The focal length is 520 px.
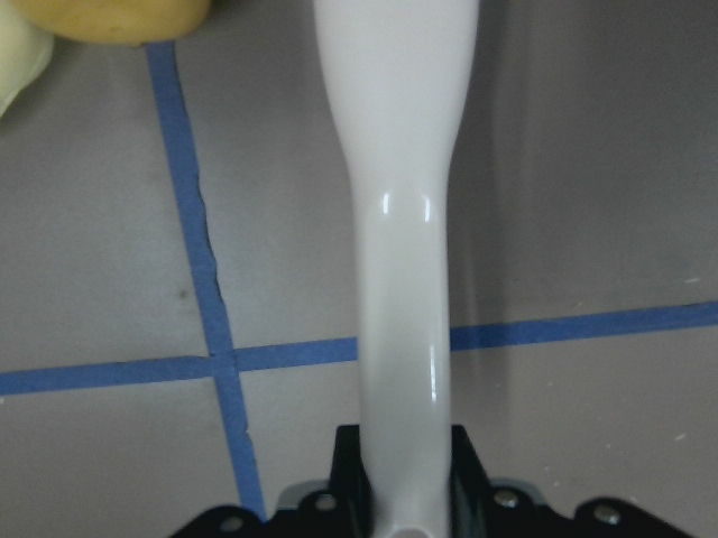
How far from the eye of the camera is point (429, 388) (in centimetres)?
12.3

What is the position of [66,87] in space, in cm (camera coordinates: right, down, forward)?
(-9.5, -5.9, 16.8)

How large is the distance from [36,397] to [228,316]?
8.6 cm

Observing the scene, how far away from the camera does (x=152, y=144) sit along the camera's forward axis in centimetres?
17.4

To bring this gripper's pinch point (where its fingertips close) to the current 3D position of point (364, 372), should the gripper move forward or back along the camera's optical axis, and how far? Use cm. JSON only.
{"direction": "back", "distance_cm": 3.4}

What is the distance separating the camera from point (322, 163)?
0.177 m

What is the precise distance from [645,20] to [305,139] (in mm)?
115

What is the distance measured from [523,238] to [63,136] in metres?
0.161

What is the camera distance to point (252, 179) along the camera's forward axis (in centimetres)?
17.8

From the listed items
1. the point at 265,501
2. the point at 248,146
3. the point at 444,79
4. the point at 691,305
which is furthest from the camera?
the point at 265,501

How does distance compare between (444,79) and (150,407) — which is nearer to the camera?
(444,79)

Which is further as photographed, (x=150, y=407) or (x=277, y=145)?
(x=150, y=407)

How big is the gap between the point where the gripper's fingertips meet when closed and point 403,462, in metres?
0.039

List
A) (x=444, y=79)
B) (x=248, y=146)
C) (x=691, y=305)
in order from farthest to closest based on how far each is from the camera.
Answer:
(x=691, y=305), (x=248, y=146), (x=444, y=79)

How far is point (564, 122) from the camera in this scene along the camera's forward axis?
0.572 feet

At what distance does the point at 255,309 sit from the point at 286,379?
31 mm

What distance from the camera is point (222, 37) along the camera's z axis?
0.164m

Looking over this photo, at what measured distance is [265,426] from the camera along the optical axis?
0.210 metres

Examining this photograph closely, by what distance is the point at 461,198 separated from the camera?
182 millimetres

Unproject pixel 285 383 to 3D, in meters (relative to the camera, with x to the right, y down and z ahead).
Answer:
(-0.029, 0.044, 0.204)

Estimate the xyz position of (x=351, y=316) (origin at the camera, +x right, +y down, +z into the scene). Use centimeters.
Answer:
(-0.3, 1.7, 19.5)

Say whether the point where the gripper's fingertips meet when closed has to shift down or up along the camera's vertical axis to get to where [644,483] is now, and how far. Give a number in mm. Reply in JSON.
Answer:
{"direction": "down", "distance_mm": 34}

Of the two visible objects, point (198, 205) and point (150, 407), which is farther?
point (150, 407)

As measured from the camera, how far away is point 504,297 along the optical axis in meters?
0.194

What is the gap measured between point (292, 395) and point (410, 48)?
138 mm

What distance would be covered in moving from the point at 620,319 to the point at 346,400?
4.33 inches

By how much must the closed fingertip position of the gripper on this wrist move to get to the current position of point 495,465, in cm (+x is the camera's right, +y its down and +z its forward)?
(4.4, 2.4, 5.7)
